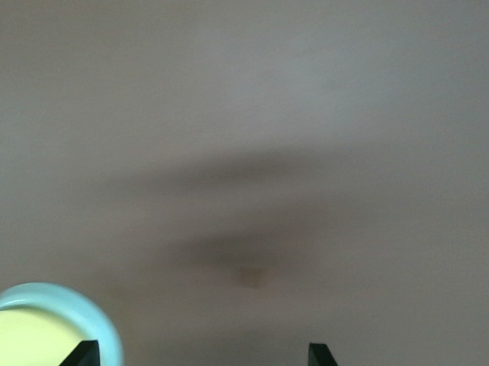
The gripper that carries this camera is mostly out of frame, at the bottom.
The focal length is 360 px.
**What lateral and vertical jog brings the TCP onto the line toward the yellow plate at pixel (3, 357)? In cm, please.**
25 centimetres to the left and 12 centimetres down.

**By how much should the gripper move forward to bring its tips level with the yellow plate at pixel (3, 357)? In cm, please.**
Something like 23 centimetres.

